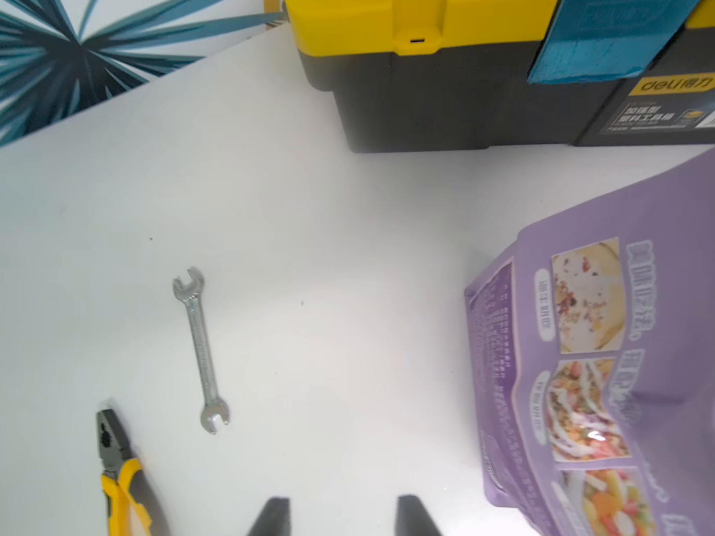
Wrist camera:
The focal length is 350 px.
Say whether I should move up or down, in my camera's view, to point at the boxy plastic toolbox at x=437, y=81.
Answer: Shift up.
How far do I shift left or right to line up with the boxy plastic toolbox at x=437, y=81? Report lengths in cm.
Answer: Roughly 6.5 centimeters to the right.
